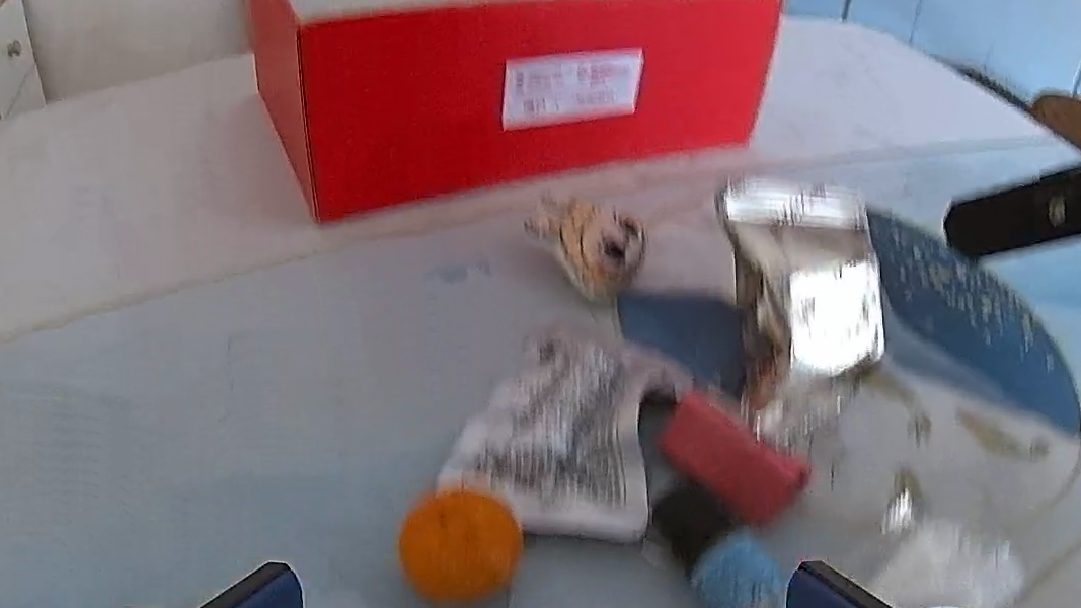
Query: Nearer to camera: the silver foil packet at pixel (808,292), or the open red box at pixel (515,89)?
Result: The silver foil packet
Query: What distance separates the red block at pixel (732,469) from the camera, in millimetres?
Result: Roughly 250 mm
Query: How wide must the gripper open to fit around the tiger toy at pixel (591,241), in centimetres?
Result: Roughly 5.0 cm
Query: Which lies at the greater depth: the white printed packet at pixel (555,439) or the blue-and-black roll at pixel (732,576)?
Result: The white printed packet
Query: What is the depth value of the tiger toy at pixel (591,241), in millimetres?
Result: Roughly 325 mm
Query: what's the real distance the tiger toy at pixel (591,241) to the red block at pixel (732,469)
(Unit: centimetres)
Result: Roughly 12.5 cm
